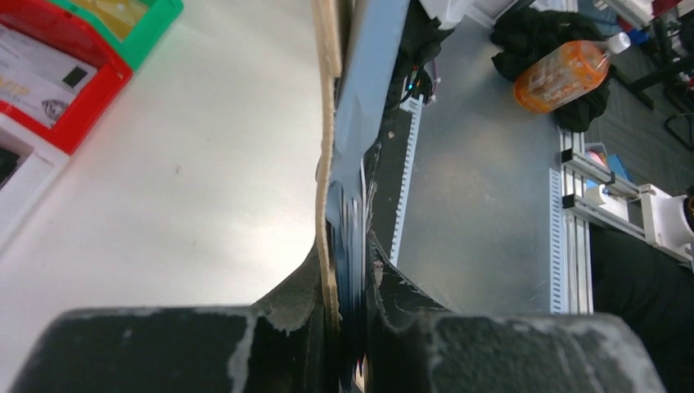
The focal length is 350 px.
Q: Is pixel (268, 228) farther from the camera than pixel (327, 366), or is it the other way around?
A: pixel (268, 228)
Q: Q: distance between pixel (336, 215) and pixel (48, 19) in cm? Number only.
A: 43.5
Q: How far from pixel (268, 228) is pixel (306, 314) in cm? Number only.
A: 40.1
Q: is pixel (306, 314) behind pixel (87, 201) depth-wise
A: No
Q: What's the depth to pixel (336, 215) in cm? Number only.
A: 9.7
